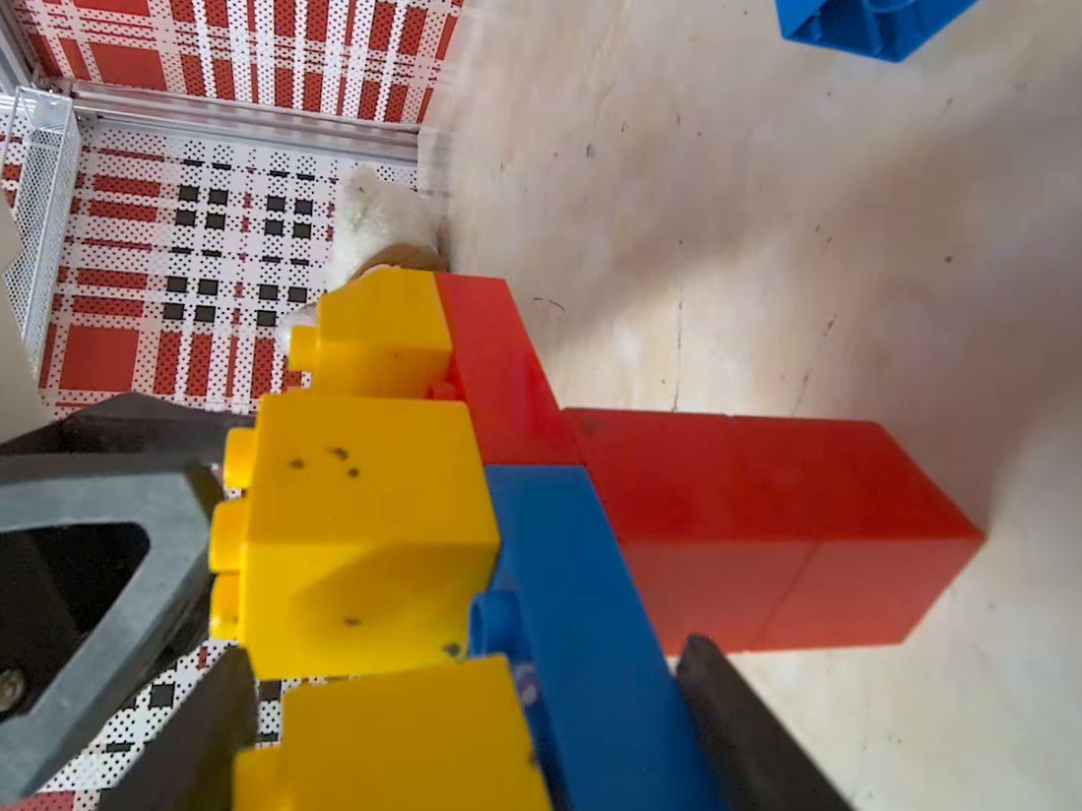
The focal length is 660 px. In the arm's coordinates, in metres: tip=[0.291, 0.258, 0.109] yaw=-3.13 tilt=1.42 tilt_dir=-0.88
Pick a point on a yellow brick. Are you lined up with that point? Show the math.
Yellow brick: pixel (397, 804)
Spot straight below the gripper: (1019, 687)
Offset right in the image ≈ 0.020 m (measured in the arm's xy plane; from this camera angle, the point appears left of the landing spot)
Offset up in the image ≈ -0.008 m
Image right, in the arm's axes = (cos(yaw), sin(yaw)) = (cos(-3.13), sin(-3.13)) = (-1.000, -0.012)
Image up, in the arm's axes = (-sin(yaw), cos(yaw)) = (0.012, -1.000)
Move = offset right · image right + offset up · image up = 0.020 · (-1.000, -0.012) + (-0.008) · (0.012, -1.000) = (-0.020, 0.008) m
Target = tip + move = (0.291, 0.258) + (-0.020, 0.008) = (0.271, 0.266) m
Length of the move = √((-0.020)² + 0.008²) = 0.022 m
Lined up (within 0.02 m)? 0.022 ≥ 0.02, so no
